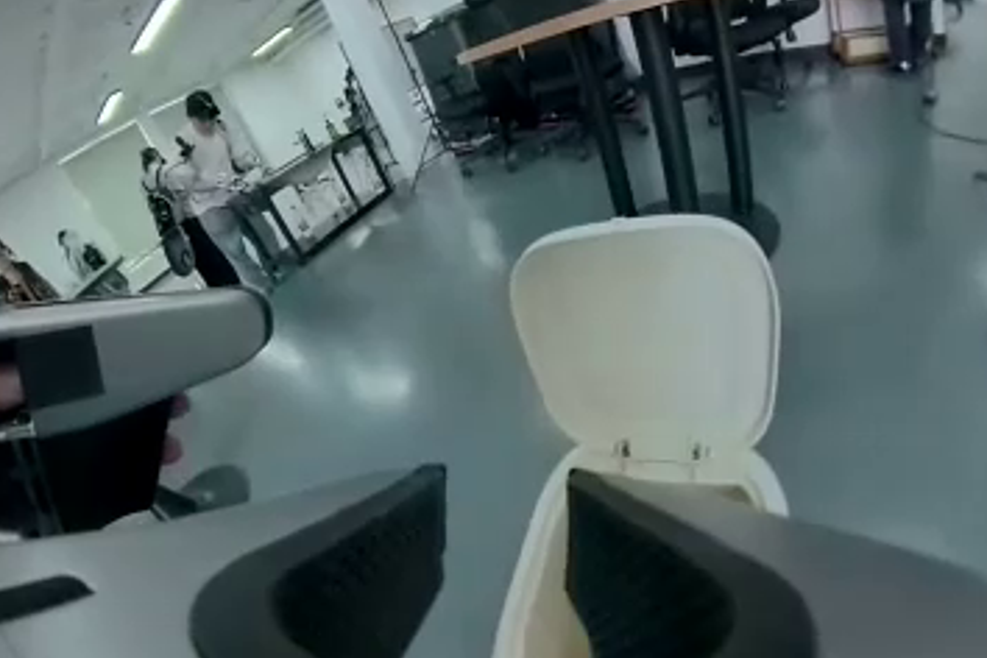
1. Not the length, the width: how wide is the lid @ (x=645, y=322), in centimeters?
18.5 cm
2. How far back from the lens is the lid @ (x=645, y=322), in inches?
11.3 in
